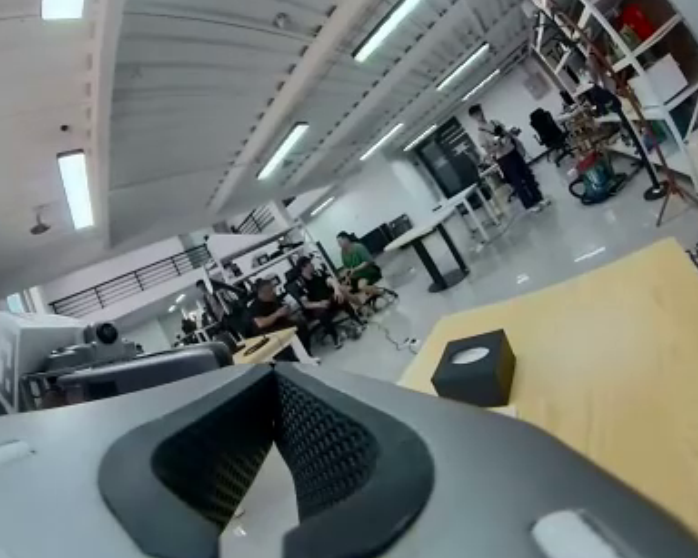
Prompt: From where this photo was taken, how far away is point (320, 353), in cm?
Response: 353.8 centimetres

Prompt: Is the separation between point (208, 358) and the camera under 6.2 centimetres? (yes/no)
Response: no

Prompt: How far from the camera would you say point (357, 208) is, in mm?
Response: 5017 millimetres

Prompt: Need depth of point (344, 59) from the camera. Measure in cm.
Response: 264.9 centimetres

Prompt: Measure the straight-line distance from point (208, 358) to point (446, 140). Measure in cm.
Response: 603.2 centimetres

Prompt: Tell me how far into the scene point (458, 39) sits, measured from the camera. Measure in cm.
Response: 367.0 centimetres

